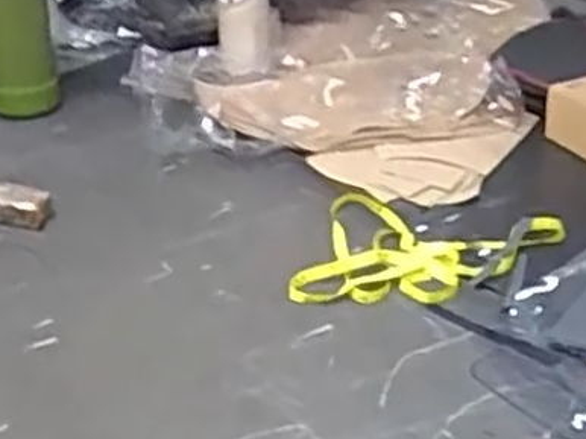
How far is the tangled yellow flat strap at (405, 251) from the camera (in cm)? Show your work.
Edges: (287, 292), (564, 229)
Actual size: about 28.8 cm
Apparent size = sqrt((564 - 287)^2 + (292 - 229)^2) = 284 px
Focal length: about 1010 px
Distance from the camera = focal length * actual size / apparent size = 1010 * 28.8 / 284 = 102.4 cm
